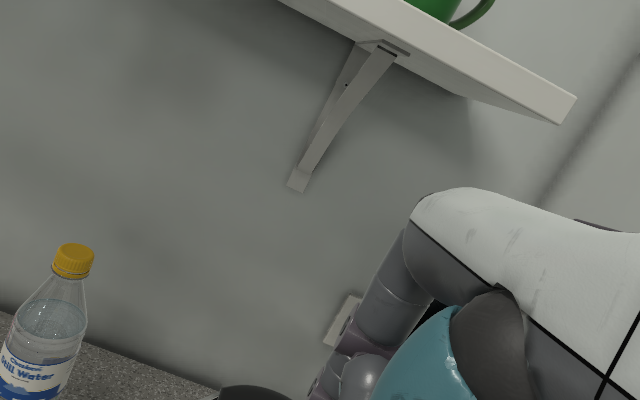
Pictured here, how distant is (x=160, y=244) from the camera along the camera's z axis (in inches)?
23.38

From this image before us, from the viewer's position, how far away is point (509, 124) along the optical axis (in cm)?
55.8

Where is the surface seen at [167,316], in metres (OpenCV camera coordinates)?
(-0.207, 0.158, 0.627)

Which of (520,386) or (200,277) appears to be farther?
(200,277)

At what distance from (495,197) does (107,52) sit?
1.679 ft

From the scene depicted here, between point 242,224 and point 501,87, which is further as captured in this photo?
point 242,224

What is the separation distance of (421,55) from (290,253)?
349 mm

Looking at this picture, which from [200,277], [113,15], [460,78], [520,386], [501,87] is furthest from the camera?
[200,277]

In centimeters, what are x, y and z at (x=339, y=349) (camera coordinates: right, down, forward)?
(0.7, 5.7, 17.8)

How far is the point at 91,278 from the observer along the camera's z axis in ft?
1.989

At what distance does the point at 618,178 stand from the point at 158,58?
1.690 ft

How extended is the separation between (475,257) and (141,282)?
58.0 centimetres

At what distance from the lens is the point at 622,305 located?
0.072 meters

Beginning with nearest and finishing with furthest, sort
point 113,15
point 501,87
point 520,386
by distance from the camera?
1. point 520,386
2. point 501,87
3. point 113,15

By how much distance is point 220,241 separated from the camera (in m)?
0.595

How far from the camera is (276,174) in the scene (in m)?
0.569

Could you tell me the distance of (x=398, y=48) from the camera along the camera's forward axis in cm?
33.9

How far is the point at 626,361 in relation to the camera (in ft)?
0.220

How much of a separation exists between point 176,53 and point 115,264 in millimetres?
281

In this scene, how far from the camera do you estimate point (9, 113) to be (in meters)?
0.537

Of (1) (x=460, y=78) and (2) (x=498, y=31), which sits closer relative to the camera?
(1) (x=460, y=78)

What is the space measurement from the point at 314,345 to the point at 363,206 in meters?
0.215

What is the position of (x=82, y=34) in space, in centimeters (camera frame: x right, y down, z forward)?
(-26.3, -18.4, 51.3)
